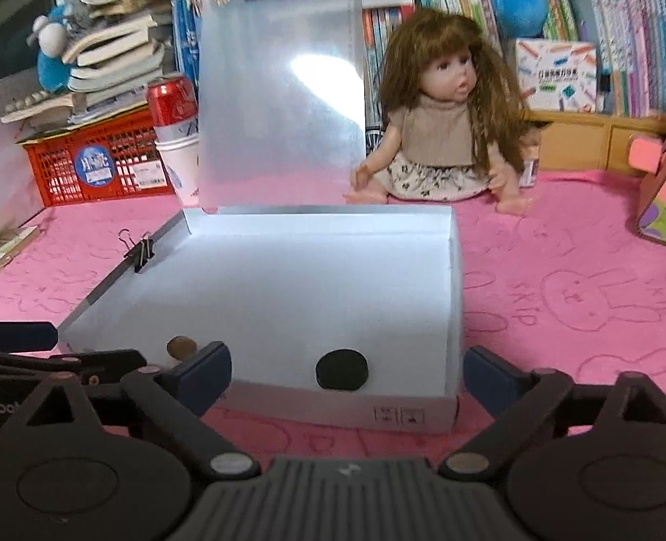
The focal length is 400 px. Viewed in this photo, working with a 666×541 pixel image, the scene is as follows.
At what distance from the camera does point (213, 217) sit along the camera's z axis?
1.448 ft

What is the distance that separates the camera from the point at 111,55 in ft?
1.595

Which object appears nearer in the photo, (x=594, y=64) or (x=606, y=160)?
(x=594, y=64)

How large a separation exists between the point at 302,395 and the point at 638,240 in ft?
1.239

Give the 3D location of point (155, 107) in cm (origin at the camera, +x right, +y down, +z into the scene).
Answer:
(-23.7, -21.2, 46.8)

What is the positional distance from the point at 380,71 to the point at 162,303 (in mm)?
383

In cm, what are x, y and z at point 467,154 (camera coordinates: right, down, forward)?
(15.6, -13.3, 43.7)

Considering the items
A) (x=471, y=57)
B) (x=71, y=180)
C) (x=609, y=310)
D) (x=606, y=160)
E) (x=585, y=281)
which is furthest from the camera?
(x=71, y=180)

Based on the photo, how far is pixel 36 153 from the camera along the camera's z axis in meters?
0.624

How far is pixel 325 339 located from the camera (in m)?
0.288

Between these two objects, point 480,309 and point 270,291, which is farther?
point 270,291

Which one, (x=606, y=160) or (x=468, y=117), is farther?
(x=606, y=160)

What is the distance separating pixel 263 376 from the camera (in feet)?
0.872

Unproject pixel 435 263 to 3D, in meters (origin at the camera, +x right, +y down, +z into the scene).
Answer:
(0.089, -0.006, 0.347)

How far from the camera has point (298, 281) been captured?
35.2 cm

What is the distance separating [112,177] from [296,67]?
0.379 meters

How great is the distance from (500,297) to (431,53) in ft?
0.853

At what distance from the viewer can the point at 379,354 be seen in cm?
26.9

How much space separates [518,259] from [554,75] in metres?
0.291

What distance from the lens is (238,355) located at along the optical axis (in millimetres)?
285

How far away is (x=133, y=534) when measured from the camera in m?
0.040

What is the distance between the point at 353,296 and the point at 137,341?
0.184 meters

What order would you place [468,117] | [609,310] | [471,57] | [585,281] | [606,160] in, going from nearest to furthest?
[609,310]
[585,281]
[471,57]
[468,117]
[606,160]
